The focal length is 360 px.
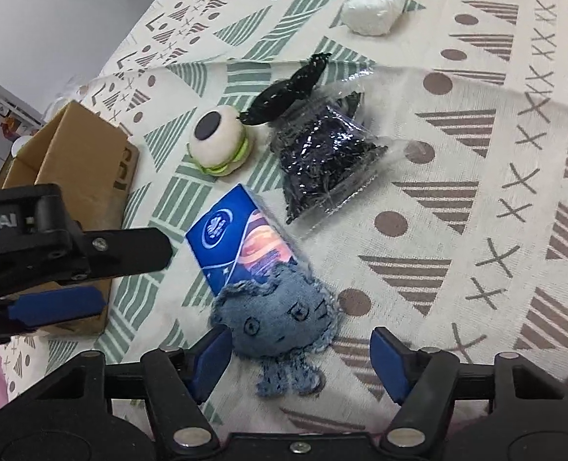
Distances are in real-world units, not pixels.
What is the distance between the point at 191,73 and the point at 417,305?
0.30m

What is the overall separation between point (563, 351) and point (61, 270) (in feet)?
0.63

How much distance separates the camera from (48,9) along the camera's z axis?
99.8cm

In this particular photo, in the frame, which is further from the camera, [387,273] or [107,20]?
[107,20]

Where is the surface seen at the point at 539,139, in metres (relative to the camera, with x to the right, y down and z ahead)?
(0.138, -0.051, 0.158)

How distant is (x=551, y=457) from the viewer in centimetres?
3.9

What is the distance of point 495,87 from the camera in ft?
0.57

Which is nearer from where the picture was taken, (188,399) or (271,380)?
(188,399)

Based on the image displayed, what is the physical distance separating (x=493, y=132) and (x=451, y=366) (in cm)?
14.9

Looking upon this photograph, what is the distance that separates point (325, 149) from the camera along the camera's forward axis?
0.627 feet

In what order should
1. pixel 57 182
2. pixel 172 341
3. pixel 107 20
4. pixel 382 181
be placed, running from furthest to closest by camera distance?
1. pixel 107 20
2. pixel 57 182
3. pixel 172 341
4. pixel 382 181

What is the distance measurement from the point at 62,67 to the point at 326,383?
4.994 ft

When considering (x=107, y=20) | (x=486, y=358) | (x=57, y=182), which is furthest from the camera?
(x=107, y=20)

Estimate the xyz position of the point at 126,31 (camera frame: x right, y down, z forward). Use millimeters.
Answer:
(-686, -861, 1302)

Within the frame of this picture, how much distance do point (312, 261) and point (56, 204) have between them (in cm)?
14.1

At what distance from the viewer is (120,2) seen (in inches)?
48.01

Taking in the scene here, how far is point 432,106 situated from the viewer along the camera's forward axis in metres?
0.19

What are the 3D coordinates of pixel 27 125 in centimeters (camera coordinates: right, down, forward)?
(-125.1, -51.8, 140.0)

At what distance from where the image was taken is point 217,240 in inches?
8.18

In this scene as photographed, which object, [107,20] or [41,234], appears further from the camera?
[107,20]

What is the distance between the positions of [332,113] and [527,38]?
15.7 centimetres

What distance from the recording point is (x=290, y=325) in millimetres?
167

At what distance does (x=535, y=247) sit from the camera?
0.14 meters
